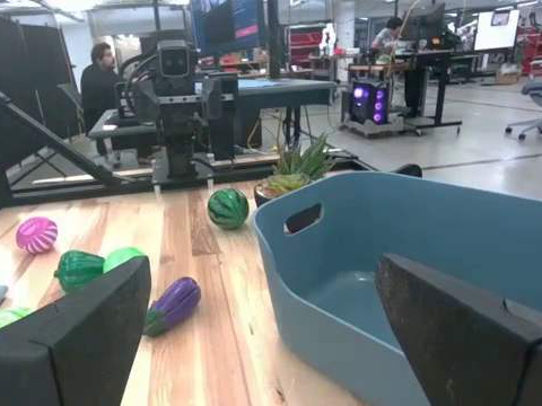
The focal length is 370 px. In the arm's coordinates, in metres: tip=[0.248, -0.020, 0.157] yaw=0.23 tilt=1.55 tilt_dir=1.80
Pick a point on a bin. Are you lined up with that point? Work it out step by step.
Bin: pixel (505, 241)
Spot straight below the gripper: below the image
Gap right in the image ≈ 0.224 m
Gap up in the image ≈ 0.185 m
Image right, in the arm's axes = (cos(yaw), sin(yaw)) = (cos(0.23), sin(0.23)) = (0.974, 0.228)
Image up, in the arm's axes = (-sin(yaw), cos(yaw)) = (-0.228, 0.974)
Move = gap right × image right + gap up × image up = 0.224 × (0.974, 0.228) + 0.185 × (-0.228, 0.974) = (0.176, 0.231) m
New position = tip + move = (0.248, -0.020) + (0.176, 0.231) = (0.424, 0.211) m
Distance to move = √(0.176² + 0.231²) = 0.290 m
Lined up (within 0.02 m)? 0.290 ≥ 0.02, so no
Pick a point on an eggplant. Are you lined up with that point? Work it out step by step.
Eggplant: pixel (174, 306)
Spot straight below the gripper: below the image
Gap right in the image ≈ -0.068 m
Gap up in the image ≈ 0.199 m
Image right, in the arm's axes = (cos(yaw), sin(yaw)) = (cos(0.23), sin(0.23)) = (0.974, 0.228)
Image up, in the arm's axes = (-sin(yaw), cos(yaw)) = (-0.228, 0.974)
Move = gap right × image right + gap up × image up = -0.068 × (0.974, 0.228) + 0.199 × (-0.228, 0.974) = (-0.112, 0.178) m
New position = tip + move = (0.248, -0.020) + (-0.112, 0.178) = (0.136, 0.158) m
Distance to move = √((-0.112)² + 0.178²) = 0.210 m
Lined up (within 0.02 m)? 0.210 ≥ 0.02, so no
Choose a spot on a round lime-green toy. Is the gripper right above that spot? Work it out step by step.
Round lime-green toy: pixel (0, 316)
Spot straight below the gripper: below the image
Gap right in the image ≈ -0.222 m
Gap up in the image ≈ 0.173 m
Image right, in the arm's axes = (cos(yaw), sin(yaw)) = (cos(0.23), sin(0.23)) = (0.974, 0.228)
Image up, in the arm's axes = (-sin(yaw), cos(yaw)) = (-0.228, 0.974)
Move = gap right × image right + gap up × image up = -0.222 × (0.974, 0.228) + 0.173 × (-0.228, 0.974) = (-0.256, 0.118) m
New position = tip + move = (0.248, -0.020) + (-0.256, 0.118) = (-0.008, 0.098) m
Distance to move = √((-0.256)² + 0.118²) = 0.282 m
Lined up (within 0.02 m)? 0.282 ≥ 0.02, so no
